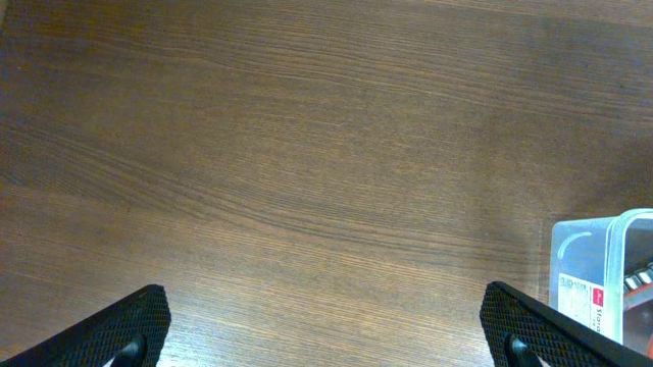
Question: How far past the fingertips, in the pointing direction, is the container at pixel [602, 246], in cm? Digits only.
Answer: 12.4

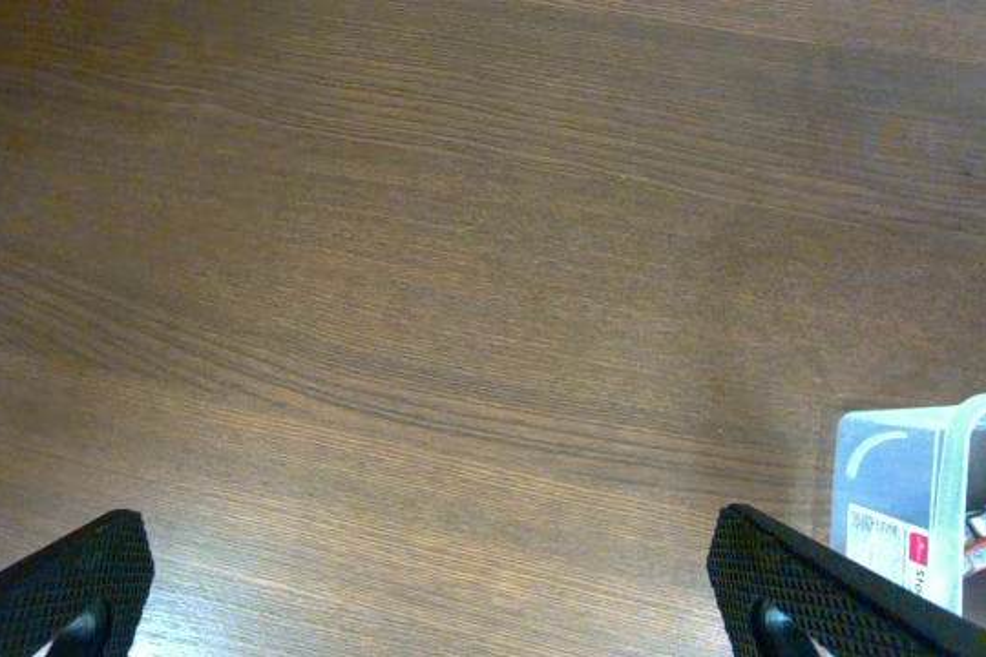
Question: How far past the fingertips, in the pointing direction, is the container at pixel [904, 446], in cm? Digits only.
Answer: 18.8

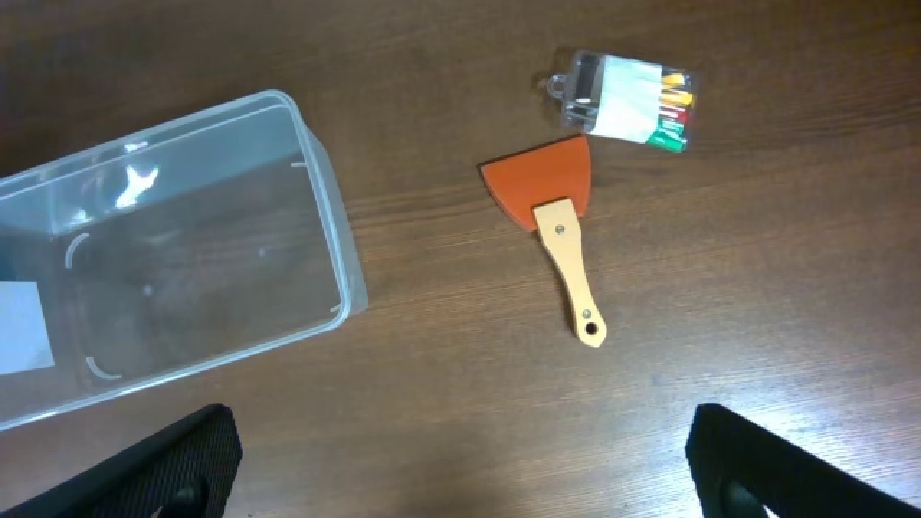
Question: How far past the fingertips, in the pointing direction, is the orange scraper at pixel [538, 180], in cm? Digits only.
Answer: 33.9

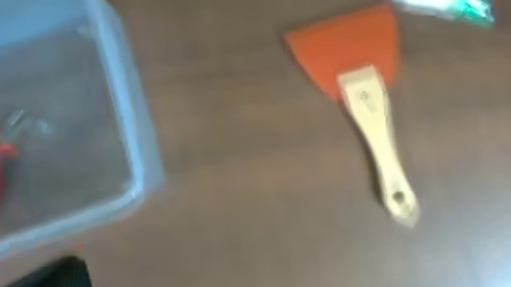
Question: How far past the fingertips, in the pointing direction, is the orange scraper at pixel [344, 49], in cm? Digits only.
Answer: 35.3

